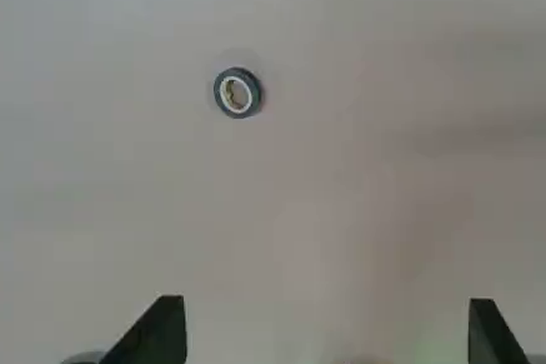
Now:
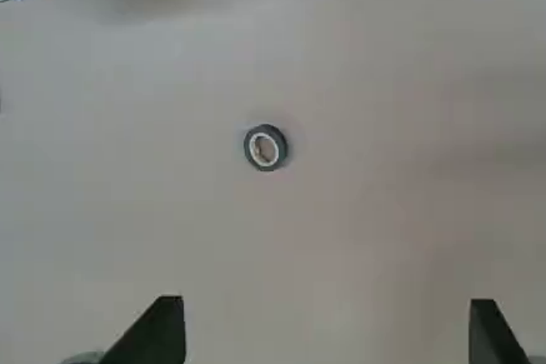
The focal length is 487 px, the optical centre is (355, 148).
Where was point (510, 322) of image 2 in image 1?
[491, 276]
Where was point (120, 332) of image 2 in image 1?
[85, 288]
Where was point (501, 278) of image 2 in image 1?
[483, 232]
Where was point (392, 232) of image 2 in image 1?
[372, 184]
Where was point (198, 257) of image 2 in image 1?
[165, 210]
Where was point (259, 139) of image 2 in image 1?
[230, 83]
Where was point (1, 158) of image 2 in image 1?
out of view
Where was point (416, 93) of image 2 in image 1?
[400, 35]
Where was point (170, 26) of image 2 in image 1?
out of view
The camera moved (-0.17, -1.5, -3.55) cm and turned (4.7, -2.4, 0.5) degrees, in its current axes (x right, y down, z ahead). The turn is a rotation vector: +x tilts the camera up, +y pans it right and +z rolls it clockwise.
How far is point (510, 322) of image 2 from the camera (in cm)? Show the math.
Match in image 1: (491, 276)
Lens distortion: small
Without the rotation = (491, 276) rotated by (-4.7, 2.4, -0.5) degrees = (518, 320)
Parallax in x = 518 - 510 = 8 px, too small to triangulate
Depth ≈ 63.5 cm
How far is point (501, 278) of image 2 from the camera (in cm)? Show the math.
Match in image 1: (483, 232)
Lens distortion: small
Without the rotation = (483, 232) rotated by (-4.7, 2.4, -0.5) degrees = (509, 274)
Parallax in x = 509 - 501 = 8 px, too small to triangulate
Depth ≈ 62.2 cm
